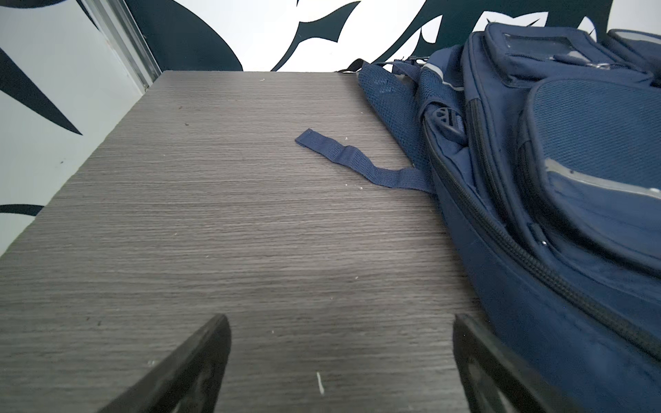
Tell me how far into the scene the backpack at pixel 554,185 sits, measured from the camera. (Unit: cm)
About 13.8cm.
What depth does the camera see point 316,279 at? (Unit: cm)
Point 316,279 sits about 16.8cm away.
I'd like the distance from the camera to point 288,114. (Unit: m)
Roughly 0.306m from the viewpoint.
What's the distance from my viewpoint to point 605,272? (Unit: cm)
Close to 12.5cm.
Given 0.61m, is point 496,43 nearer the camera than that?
yes
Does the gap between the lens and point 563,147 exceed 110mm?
yes
